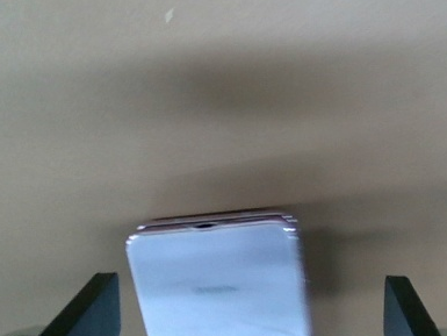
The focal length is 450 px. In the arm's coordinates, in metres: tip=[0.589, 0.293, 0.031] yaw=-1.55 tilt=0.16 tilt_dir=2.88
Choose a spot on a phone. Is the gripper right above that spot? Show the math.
Phone: at (222, 302)
Going straight down, the gripper lands at: (258, 250)
Gap right in the picture: about -0.018 m
Gap up in the picture: about -0.026 m
Picture right, in the arm's axes = (cos(yaw), sin(yaw)) = (cos(-1.55), sin(-1.55)) = (0.021, -1.000)
Picture up, in the arm's axes = (-sin(yaw), cos(yaw)) = (1.000, 0.021)
Move = gap right * picture right + gap up * picture up = -0.018 * (0.021, -1.000) + (-0.026) * (1.000, 0.021) = (-0.026, 0.017) m
New position = tip + move = (0.589, 0.293) + (-0.026, 0.017) = (0.563, 0.310) m
Distance to move = sqrt((-0.026)^2 + 0.017^2) = 0.031 m
Lined up (within 0.02 m)? 0.031 >= 0.02, so no
